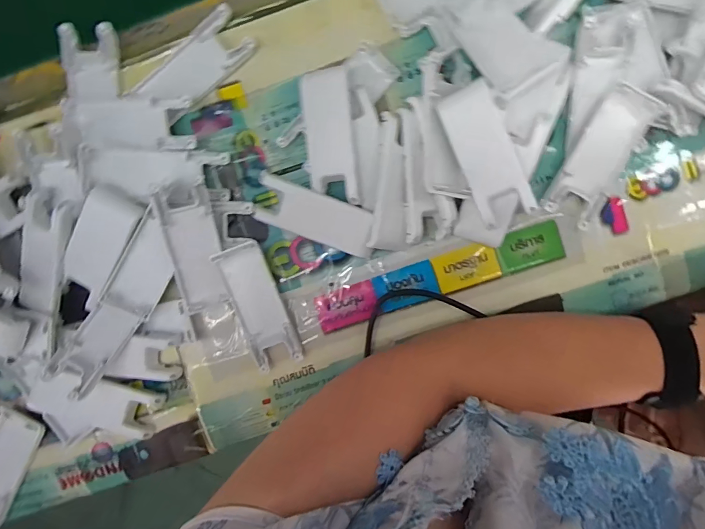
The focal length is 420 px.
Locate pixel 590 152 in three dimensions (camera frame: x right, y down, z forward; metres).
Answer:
(0.181, -0.085, 0.320)

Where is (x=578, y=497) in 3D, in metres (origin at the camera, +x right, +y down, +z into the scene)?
(0.113, 0.117, 0.210)

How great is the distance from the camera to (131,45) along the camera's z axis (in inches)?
13.41

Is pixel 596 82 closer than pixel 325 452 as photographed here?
No

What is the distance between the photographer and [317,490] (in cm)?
22.9

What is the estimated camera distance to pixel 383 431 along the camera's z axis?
252 mm

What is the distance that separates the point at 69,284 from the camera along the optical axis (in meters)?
0.35

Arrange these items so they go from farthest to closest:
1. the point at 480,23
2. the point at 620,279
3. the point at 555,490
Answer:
the point at 620,279
the point at 480,23
the point at 555,490

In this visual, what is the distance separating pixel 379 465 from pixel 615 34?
34.0cm

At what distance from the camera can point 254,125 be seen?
13.67 inches

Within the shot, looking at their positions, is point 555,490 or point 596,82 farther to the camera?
point 596,82

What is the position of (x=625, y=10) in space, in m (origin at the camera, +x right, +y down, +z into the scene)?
(0.198, -0.184, 0.303)

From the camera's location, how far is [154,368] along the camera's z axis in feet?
1.16

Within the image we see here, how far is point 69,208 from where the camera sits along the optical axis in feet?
1.04

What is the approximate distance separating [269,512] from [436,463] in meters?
0.10

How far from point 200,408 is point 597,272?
0.35 metres

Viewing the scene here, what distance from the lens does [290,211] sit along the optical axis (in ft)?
1.11

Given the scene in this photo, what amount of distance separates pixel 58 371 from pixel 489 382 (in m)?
0.33

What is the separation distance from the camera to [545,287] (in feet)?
1.13

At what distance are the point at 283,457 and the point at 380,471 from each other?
5.8 cm

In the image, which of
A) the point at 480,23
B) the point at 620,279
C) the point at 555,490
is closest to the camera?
the point at 555,490

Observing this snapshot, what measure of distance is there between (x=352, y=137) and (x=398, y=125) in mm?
36

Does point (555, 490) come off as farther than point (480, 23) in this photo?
No
